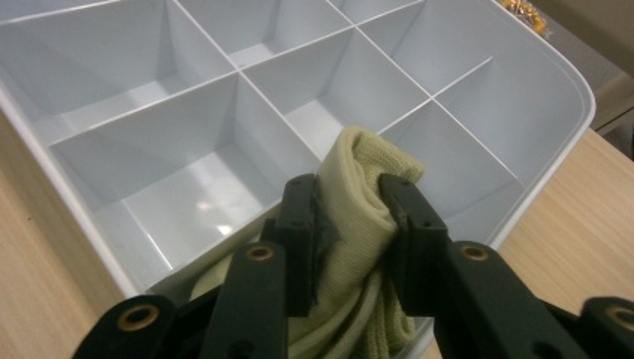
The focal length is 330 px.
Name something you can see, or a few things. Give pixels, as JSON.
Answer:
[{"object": "folded yellow-green cloth", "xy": [359, 160]}]

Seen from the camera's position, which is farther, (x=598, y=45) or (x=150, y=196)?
(x=598, y=45)

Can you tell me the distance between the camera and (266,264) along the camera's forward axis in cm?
6.2

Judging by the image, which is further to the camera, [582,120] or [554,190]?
[554,190]

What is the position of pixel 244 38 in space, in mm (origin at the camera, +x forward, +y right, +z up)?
(222, -49, 97)

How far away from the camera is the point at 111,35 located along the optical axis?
0.158m

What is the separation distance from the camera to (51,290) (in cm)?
13.7

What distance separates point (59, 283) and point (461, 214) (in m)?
0.205

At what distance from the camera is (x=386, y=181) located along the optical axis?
0.307 ft

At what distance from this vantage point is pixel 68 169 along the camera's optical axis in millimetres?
119

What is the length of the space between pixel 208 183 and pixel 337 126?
0.093m

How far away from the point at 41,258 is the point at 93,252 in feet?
0.065

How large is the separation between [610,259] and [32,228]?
35.0 centimetres

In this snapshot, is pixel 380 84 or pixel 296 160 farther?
pixel 380 84

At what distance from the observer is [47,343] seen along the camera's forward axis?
0.129 metres

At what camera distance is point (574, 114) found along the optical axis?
6.91 inches

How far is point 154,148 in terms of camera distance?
0.487 ft

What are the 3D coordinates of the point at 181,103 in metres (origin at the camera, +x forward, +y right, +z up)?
(0.138, -0.057, 0.032)
